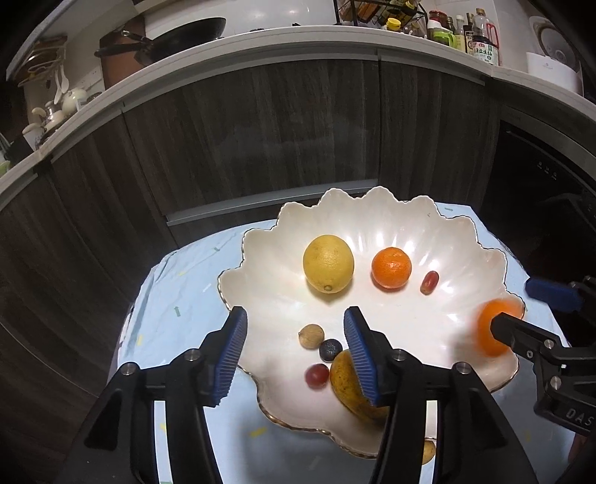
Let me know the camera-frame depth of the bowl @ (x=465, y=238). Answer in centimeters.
It's roughly 21 cm from the lens.

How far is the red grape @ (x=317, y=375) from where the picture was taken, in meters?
Maybe 0.16 m.

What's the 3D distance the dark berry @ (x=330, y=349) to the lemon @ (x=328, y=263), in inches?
They're about 3 in apart.

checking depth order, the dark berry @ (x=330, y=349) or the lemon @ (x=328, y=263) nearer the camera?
The nearer one is the dark berry.

